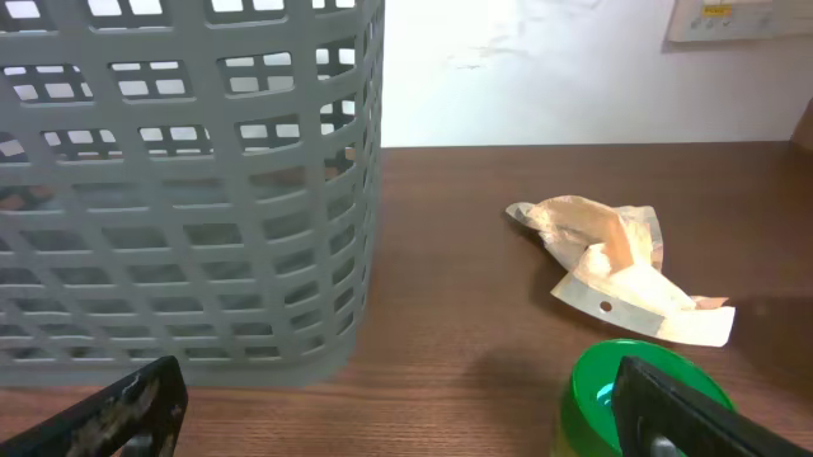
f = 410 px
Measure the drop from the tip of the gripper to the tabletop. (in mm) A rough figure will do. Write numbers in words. one hundred sixty-two millimetres
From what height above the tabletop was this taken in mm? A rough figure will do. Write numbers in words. two hundred forty-four millimetres
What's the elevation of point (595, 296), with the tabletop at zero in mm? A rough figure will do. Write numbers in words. forty-two millimetres
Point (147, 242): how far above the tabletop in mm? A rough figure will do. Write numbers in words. one hundred thirty-four millimetres
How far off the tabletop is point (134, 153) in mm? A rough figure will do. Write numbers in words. one hundred eighty-three millimetres
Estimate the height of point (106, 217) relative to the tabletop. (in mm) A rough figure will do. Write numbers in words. one hundred fifty-four millimetres
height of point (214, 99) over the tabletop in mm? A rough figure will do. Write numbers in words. two hundred two millimetres
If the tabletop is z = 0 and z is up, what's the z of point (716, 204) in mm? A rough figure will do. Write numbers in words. zero millimetres
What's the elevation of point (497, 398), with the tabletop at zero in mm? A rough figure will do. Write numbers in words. zero millimetres
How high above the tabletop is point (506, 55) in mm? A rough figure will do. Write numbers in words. one hundred twenty-seven millimetres
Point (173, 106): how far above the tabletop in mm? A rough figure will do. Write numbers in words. two hundred one millimetres
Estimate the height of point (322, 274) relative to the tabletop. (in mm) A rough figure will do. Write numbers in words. one hundred four millimetres
